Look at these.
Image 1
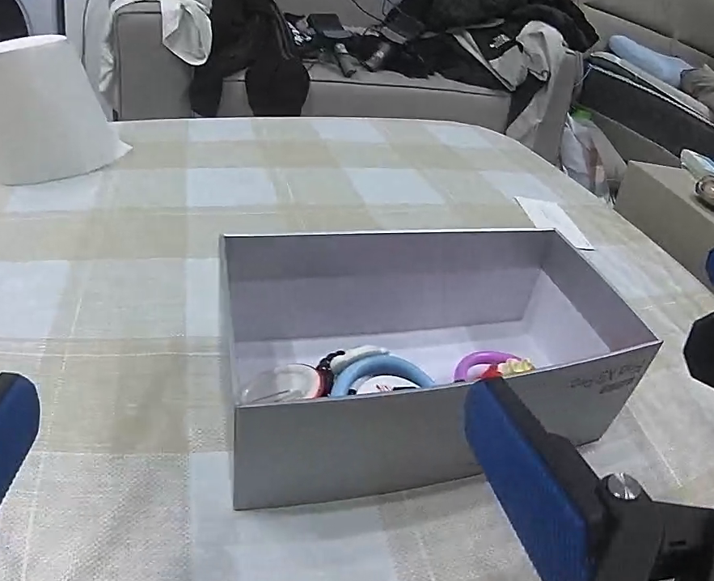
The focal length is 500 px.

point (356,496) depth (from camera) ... 18.6 centimeters
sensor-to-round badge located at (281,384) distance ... 21.5 centimeters
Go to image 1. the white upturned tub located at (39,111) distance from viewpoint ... 32.4 centimeters
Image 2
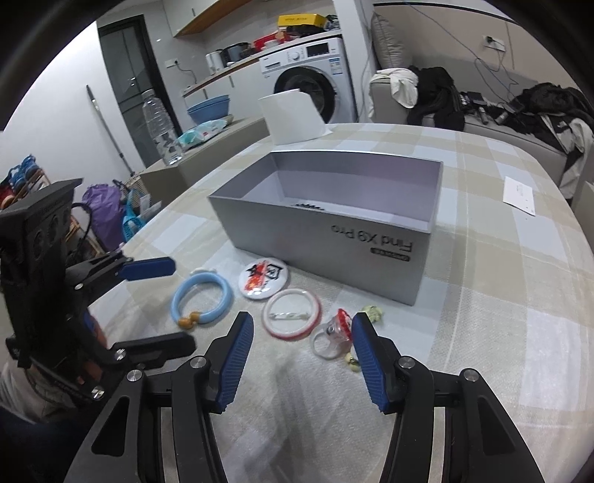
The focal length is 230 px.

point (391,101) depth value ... 85.0 centimeters
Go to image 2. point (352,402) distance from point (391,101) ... 117.9 centimeters
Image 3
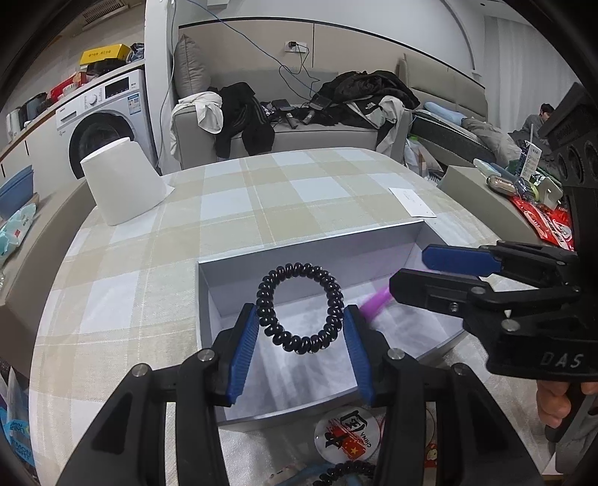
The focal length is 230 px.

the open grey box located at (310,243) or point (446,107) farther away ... point (446,107)
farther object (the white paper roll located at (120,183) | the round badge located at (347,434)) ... the white paper roll
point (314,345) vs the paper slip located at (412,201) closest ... point (314,345)
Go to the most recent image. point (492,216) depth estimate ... 29.4 centimeters
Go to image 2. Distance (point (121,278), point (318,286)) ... 17.1 centimeters
